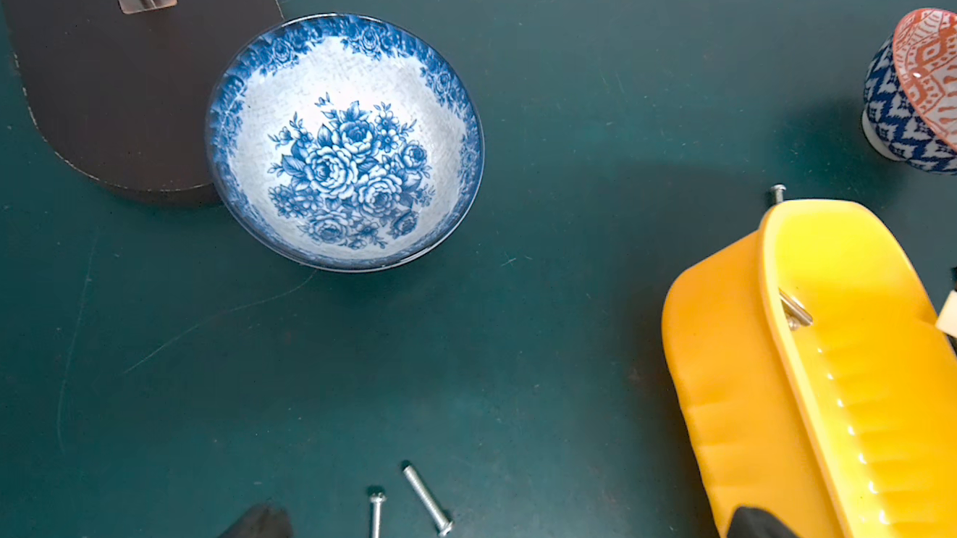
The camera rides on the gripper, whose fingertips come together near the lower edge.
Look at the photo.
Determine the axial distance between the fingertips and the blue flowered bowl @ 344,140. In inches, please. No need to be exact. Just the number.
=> 8
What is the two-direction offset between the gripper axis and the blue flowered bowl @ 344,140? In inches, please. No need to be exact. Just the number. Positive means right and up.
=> -3, 1
